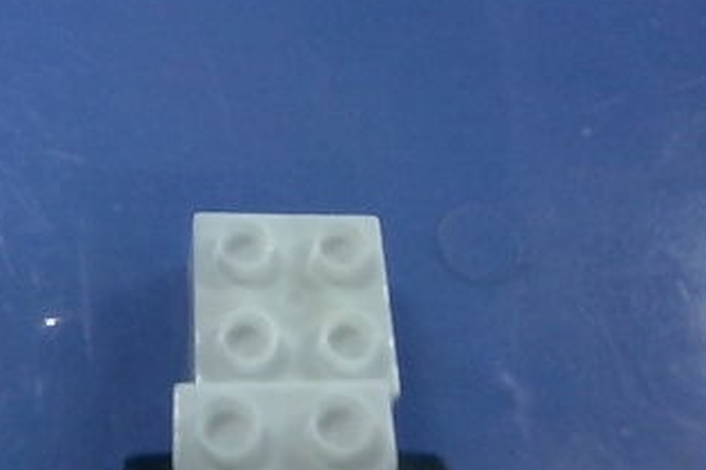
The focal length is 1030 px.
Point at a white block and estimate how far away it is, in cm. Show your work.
Pixel: (288, 286)
Edge pixels: (194, 305), (388, 305)
Span in the image = 388 - 194 = 194 px
Real span ~ 3.1 cm
Distance from the camera = focal length * real span / span in the image = 1030 * 3.1 / 194 = 16.5 cm
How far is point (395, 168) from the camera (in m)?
0.204
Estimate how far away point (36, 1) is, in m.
0.220
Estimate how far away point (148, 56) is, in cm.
21.4
